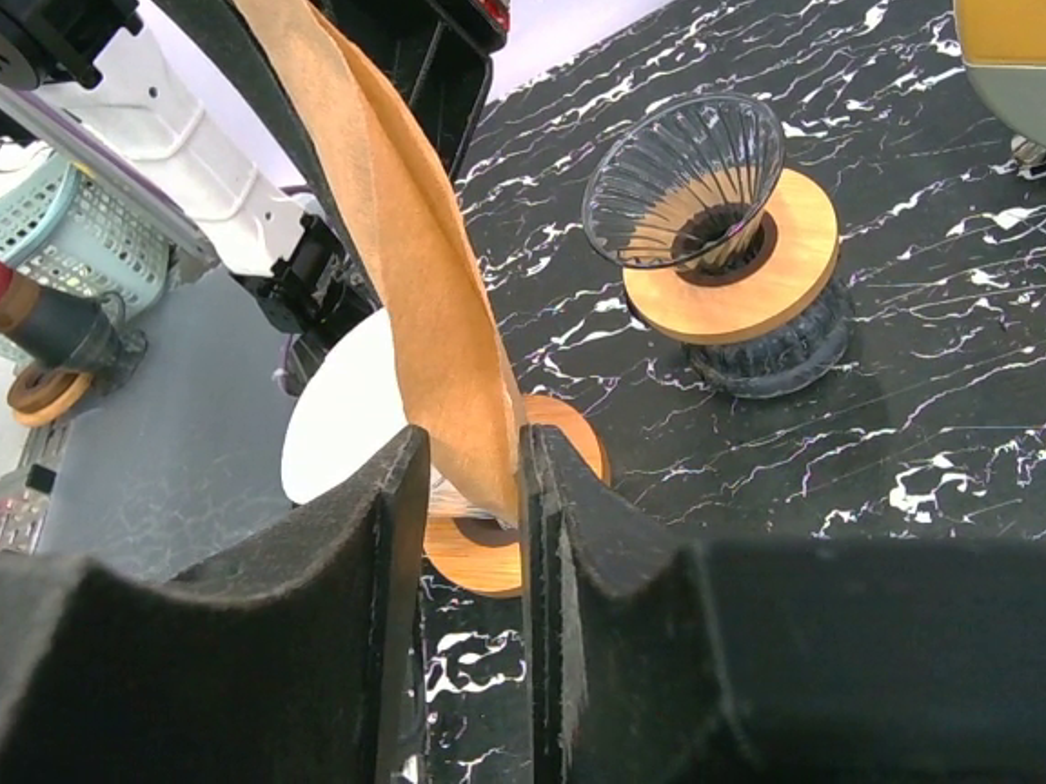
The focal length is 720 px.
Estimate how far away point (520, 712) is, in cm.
42.9
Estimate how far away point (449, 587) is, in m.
0.499
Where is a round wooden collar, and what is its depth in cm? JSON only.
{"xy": [738, 311], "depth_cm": 37.7}
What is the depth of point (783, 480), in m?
0.427
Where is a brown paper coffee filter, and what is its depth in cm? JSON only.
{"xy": [391, 186], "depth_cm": 13.4}
